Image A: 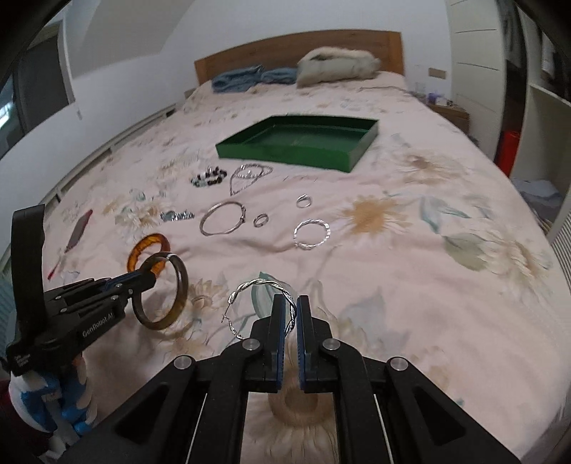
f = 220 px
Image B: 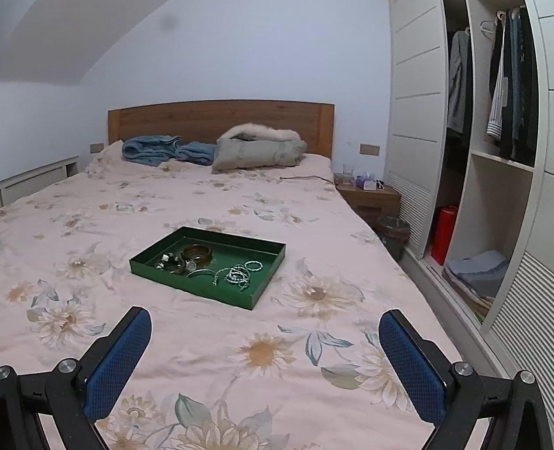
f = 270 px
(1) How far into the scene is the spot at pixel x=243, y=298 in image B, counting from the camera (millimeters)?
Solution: 457 mm
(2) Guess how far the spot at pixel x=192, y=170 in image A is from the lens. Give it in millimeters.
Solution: 427 mm
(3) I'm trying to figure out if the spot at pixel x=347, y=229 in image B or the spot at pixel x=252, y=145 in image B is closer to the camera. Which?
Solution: the spot at pixel x=347, y=229 in image B
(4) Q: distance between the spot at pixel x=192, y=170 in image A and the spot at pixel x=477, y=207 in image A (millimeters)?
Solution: 524 mm
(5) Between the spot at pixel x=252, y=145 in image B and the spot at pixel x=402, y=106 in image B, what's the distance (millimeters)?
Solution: 1175 mm
